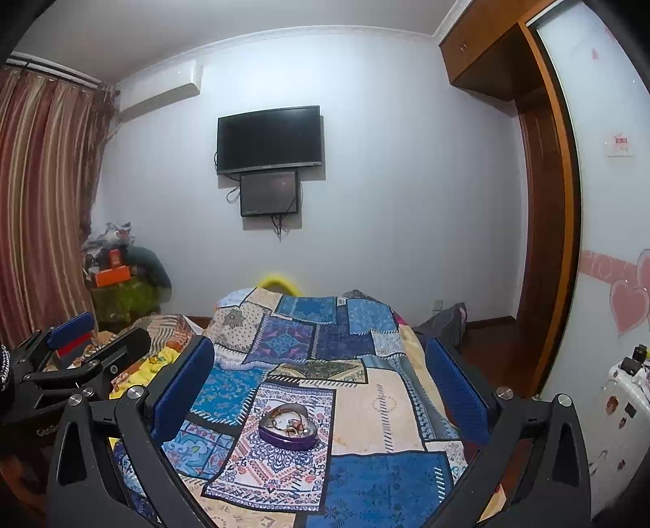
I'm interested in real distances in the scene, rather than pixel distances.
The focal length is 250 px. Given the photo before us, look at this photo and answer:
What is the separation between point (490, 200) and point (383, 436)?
76.27 inches

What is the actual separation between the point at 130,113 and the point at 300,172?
69.37 inches

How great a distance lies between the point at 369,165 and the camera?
1.590m

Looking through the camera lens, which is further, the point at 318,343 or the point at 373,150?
the point at 373,150

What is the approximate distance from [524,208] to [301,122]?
1.924 m

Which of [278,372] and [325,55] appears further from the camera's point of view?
[325,55]

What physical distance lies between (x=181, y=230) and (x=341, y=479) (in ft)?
6.293

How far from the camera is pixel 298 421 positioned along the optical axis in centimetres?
39.0

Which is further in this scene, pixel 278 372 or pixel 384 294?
pixel 384 294

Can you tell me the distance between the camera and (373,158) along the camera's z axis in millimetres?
1577

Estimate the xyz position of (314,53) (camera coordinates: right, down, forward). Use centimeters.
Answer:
(-1.7, -165.5, 139.8)

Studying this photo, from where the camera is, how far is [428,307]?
1.801 meters

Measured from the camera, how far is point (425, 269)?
5.686 feet

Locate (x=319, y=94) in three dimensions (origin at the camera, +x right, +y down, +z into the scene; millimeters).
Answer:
(22, -1242, 1486)

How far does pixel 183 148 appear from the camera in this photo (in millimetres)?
1598

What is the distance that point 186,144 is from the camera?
1590 millimetres

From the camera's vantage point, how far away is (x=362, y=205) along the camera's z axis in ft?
5.418
